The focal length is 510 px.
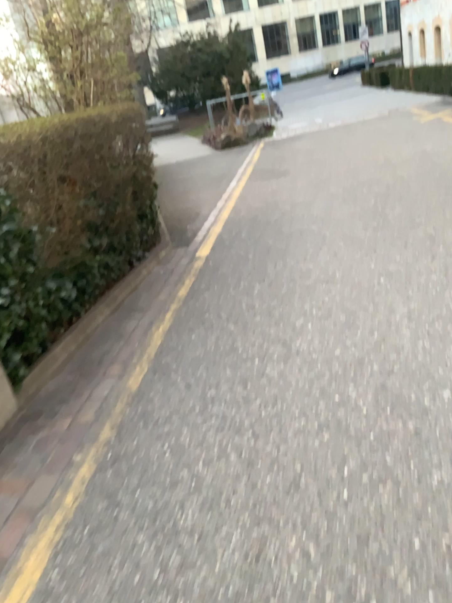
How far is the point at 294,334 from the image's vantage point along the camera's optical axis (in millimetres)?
3090

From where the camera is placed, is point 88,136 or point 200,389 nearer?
point 200,389

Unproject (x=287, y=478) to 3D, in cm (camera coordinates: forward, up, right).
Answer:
(198, -69, 24)

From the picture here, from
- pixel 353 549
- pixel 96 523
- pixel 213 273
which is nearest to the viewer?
pixel 353 549

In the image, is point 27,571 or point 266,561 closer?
point 266,561

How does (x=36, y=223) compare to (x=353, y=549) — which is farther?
(x=36, y=223)

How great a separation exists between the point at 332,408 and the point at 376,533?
72 cm

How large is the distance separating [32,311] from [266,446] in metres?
1.67

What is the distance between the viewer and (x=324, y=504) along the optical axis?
1814 mm

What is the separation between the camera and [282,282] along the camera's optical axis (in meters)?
3.94

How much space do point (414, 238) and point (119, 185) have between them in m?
2.55

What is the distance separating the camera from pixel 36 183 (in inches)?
125

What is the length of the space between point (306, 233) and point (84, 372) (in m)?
2.67

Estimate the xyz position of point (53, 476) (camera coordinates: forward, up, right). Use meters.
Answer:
(2.32, -0.80, -0.79)

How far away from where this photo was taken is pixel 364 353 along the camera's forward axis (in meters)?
2.70

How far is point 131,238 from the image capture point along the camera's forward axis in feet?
15.5

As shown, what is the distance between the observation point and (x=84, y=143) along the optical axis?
372 centimetres

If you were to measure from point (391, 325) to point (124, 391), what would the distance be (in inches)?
62.0

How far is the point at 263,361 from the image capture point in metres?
2.88

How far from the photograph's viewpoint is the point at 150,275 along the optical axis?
4711mm

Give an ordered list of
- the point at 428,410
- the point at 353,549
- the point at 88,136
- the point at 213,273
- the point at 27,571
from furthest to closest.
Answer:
the point at 213,273, the point at 88,136, the point at 428,410, the point at 27,571, the point at 353,549

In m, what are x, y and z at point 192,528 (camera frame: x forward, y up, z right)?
(1.85, -0.82, -0.12)

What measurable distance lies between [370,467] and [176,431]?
36.5 inches
